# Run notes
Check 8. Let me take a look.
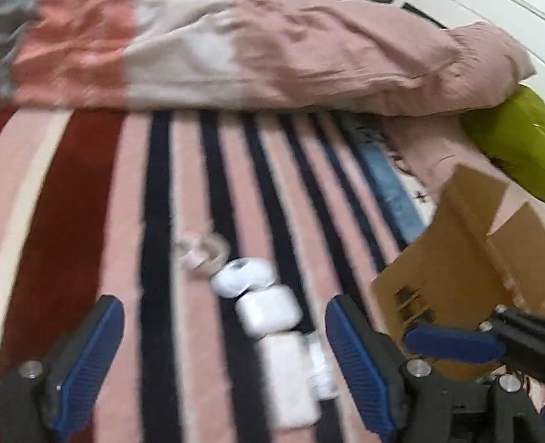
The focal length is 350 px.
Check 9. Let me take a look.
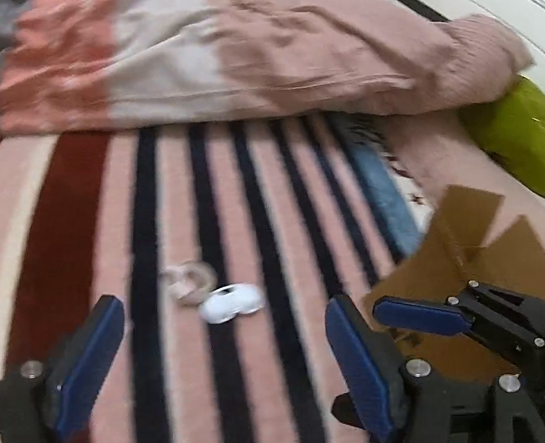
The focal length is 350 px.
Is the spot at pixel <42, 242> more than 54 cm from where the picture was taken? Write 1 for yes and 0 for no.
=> 0
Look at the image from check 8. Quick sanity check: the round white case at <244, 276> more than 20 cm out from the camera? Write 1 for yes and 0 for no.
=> 1
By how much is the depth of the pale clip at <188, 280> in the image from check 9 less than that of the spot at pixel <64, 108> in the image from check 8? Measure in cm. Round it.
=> 6 cm
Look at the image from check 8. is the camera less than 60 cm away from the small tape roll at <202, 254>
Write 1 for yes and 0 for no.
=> 1
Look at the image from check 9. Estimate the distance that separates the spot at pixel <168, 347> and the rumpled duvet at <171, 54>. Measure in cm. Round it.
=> 36 cm
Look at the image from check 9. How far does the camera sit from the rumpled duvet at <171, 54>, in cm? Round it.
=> 40 cm
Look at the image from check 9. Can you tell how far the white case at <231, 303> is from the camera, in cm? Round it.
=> 32 cm
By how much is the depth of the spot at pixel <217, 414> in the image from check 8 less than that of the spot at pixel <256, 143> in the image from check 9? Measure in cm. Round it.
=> 29 cm
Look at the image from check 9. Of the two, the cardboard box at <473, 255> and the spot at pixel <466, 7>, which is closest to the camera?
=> The cardboard box at <473, 255>
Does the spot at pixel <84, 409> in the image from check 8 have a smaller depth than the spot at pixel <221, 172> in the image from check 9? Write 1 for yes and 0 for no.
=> 1
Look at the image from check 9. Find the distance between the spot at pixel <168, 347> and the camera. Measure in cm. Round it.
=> 27 cm
